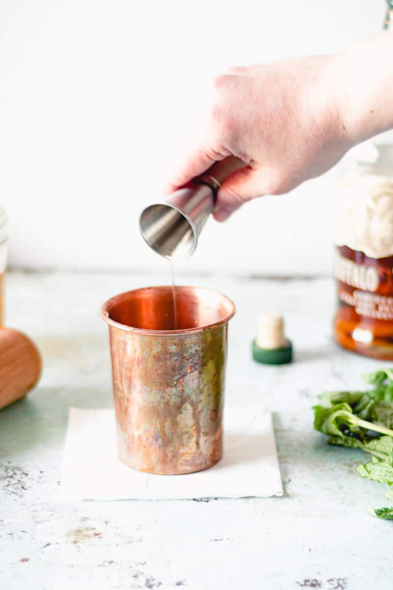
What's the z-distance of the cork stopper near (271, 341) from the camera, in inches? approx. 30.6 in
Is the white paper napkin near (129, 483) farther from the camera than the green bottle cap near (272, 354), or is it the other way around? the green bottle cap
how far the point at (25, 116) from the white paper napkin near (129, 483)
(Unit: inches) approx. 16.9 in
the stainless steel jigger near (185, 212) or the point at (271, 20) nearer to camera the stainless steel jigger near (185, 212)
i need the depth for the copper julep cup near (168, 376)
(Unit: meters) approx. 0.601 m
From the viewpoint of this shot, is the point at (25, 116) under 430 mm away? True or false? false
